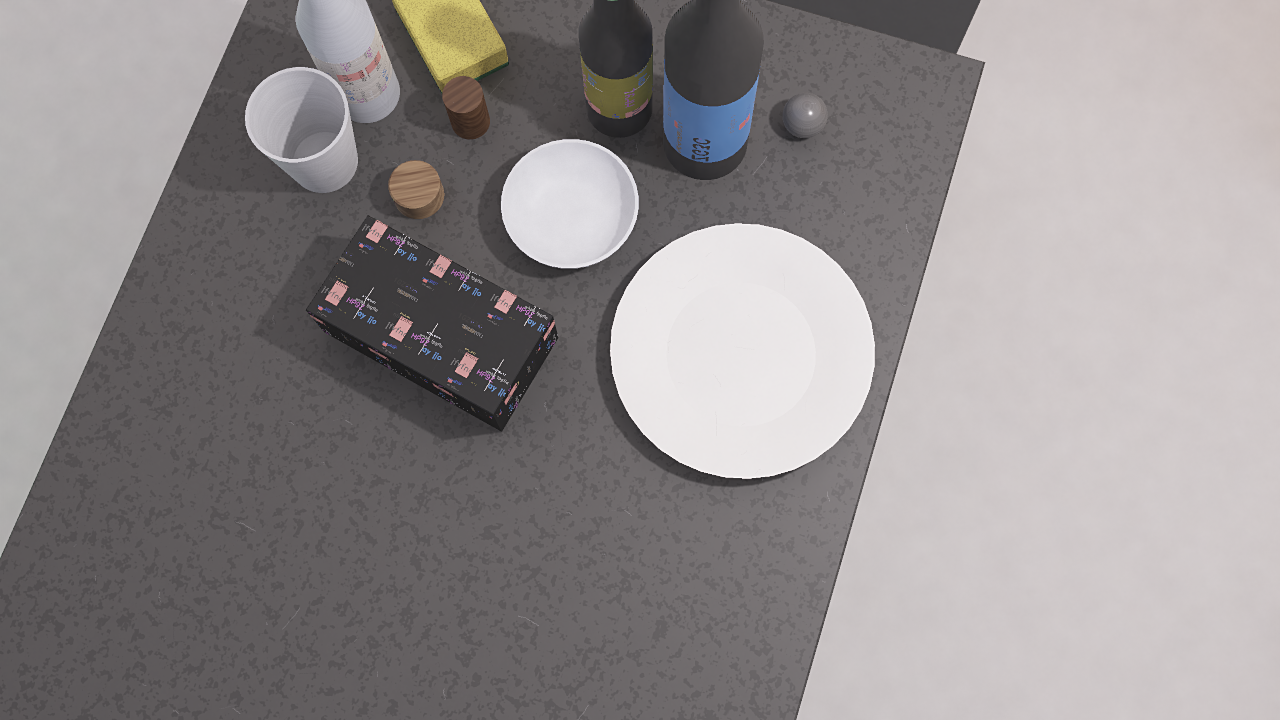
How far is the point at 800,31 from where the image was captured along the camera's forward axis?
1253 mm

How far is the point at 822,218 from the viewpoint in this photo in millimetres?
1205

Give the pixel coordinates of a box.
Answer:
[434, 322]

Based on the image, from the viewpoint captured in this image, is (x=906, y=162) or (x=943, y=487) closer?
(x=906, y=162)

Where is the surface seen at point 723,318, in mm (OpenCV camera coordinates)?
(72, -36, 1178)

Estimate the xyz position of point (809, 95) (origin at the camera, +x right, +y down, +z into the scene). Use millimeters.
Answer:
(148, -232, 1197)

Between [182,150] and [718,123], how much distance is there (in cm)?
49.1

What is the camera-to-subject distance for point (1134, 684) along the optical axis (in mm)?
1752

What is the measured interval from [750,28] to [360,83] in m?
0.350

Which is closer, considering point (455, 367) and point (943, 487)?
point (455, 367)

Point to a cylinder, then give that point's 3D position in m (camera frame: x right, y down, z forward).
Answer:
[416,189], at (-0.194, -0.148, 1.185)

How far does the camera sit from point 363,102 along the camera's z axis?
1.194 m

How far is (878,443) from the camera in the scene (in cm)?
183.5

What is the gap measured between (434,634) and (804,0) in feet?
3.480

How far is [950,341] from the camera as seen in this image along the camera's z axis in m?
1.871

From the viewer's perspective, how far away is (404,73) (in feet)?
4.086

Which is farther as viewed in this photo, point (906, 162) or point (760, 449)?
point (906, 162)

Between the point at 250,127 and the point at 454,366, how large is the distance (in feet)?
0.860

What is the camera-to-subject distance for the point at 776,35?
4.107ft
